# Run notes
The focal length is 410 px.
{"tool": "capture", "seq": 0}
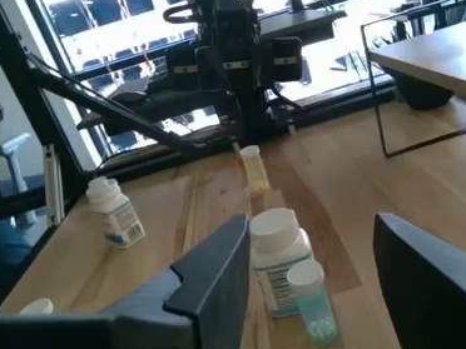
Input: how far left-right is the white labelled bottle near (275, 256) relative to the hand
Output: left 0.5 in
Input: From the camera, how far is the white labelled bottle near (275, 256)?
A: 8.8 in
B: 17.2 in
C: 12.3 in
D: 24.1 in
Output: C
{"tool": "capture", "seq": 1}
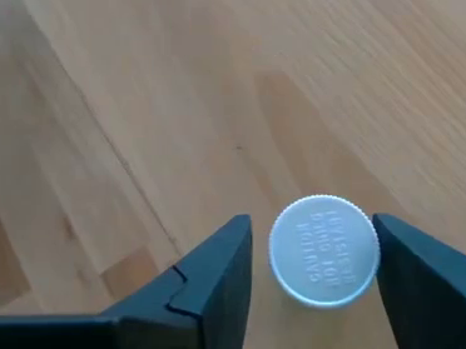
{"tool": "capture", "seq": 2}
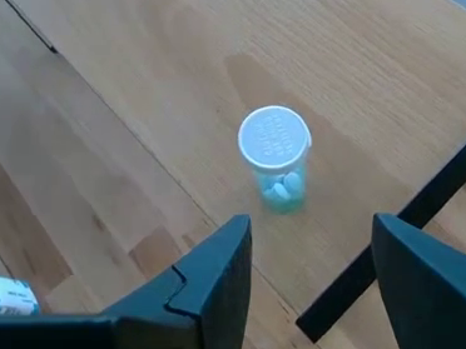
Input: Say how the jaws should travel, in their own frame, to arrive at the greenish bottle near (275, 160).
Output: left 0.5 in / up 0.1 in / forward 1.8 in
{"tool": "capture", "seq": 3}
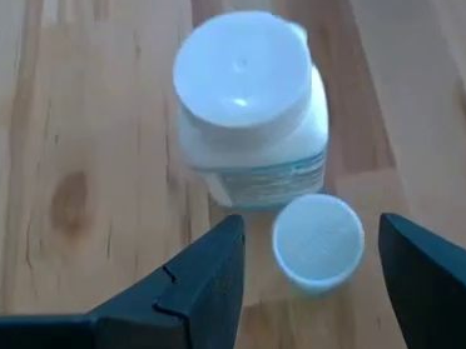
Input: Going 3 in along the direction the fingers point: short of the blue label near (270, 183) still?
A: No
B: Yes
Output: A
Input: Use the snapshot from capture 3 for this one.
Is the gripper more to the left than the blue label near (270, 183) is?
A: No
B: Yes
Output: A
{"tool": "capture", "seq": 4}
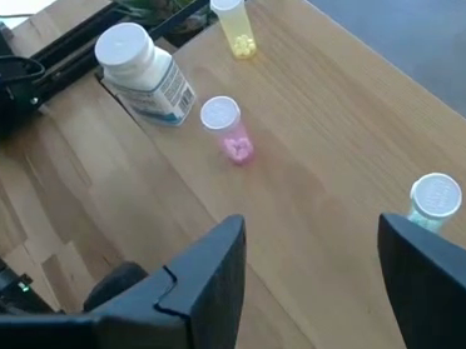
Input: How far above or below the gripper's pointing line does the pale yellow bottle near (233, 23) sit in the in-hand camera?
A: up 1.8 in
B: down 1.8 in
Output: A
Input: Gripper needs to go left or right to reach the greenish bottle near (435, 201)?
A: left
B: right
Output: B
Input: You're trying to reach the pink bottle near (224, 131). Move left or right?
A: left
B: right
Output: A
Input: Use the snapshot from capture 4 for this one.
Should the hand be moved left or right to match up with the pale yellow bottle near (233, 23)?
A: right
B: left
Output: B
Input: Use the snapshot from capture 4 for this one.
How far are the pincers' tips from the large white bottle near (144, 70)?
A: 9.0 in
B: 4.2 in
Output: A
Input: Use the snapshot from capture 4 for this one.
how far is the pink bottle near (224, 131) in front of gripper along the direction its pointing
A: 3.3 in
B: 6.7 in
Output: B
